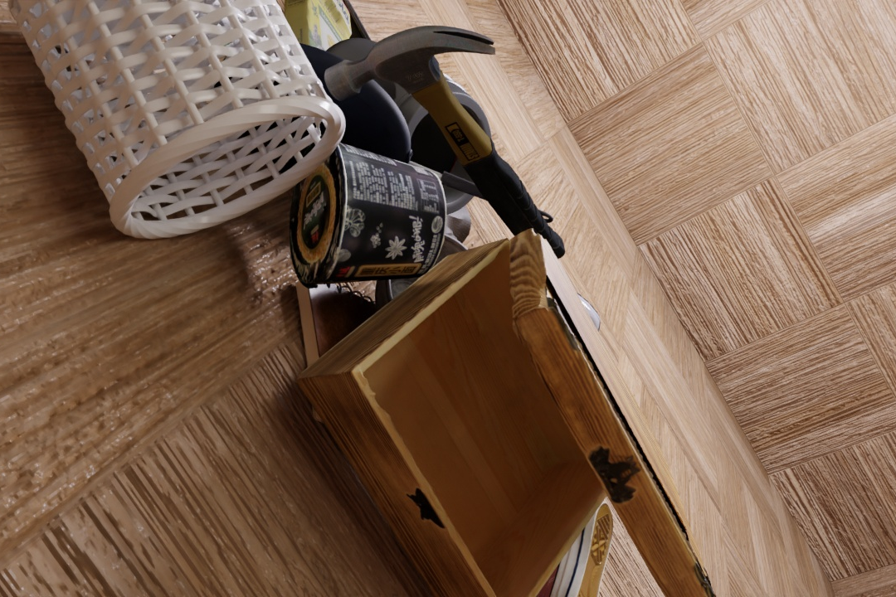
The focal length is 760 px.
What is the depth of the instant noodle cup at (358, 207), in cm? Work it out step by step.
Opposite edges: (290, 213), (447, 213)
Physical size ≈ 14.4 cm
Size in the image = 447 - 290 = 157 px
Depth = focal length × physical size / size in the image = 760 × 14.4 / 157 = 69.7 cm
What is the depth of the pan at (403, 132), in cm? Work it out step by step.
Opposite edges: (306, 52), (552, 219)
Physical size ≈ 29.2 cm
Size in the image = √((552 - 306)² + (219 - 52)²) = 297 px
Depth = focal length × physical size / size in the image = 760 × 29.2 / 297 = 74.7 cm
